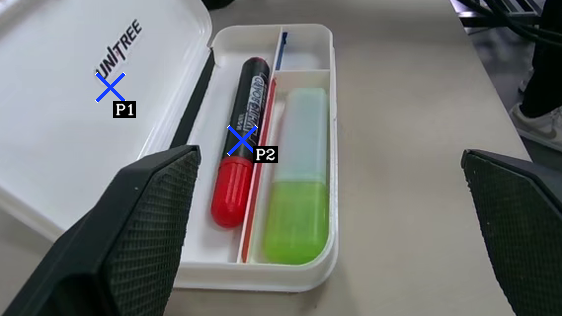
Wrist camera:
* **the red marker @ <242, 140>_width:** 0.016 meters
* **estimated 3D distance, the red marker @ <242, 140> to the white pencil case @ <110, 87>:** 0.062 meters
